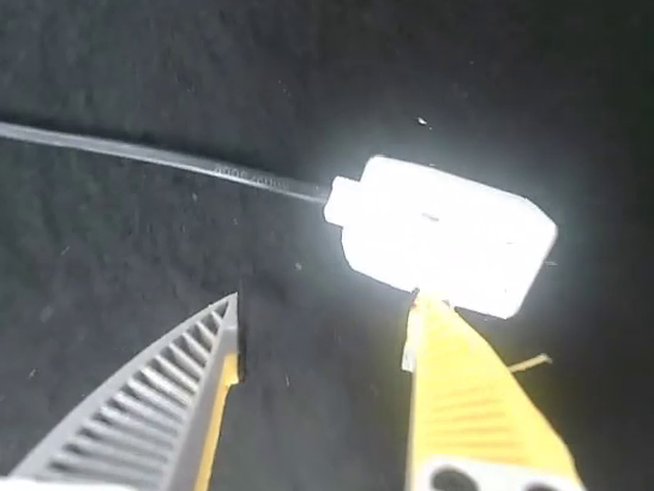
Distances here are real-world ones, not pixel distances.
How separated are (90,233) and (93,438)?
3.39 inches

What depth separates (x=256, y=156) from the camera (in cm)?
15.1

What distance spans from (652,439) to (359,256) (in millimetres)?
128

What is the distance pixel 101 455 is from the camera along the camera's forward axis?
81mm

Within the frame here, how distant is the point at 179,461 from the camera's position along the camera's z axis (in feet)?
0.267

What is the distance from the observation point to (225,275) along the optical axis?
16.4 centimetres

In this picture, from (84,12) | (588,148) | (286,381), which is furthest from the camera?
(286,381)

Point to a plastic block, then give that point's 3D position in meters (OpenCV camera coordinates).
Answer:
(439,235), at (0.028, -0.002, 0.139)

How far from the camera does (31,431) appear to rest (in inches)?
7.11

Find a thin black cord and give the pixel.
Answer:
(121,151)

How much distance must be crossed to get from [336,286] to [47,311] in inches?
3.49

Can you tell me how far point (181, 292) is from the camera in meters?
0.165

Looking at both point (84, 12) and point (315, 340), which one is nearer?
point (84, 12)

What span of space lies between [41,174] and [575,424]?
187 millimetres

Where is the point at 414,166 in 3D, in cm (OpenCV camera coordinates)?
(2.2, -2.0, 14.0)

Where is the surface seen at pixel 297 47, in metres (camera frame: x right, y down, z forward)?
(-0.008, -0.051, 0.141)

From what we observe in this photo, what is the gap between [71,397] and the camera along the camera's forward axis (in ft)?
0.579

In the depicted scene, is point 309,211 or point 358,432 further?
point 358,432

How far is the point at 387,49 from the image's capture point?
14.3cm
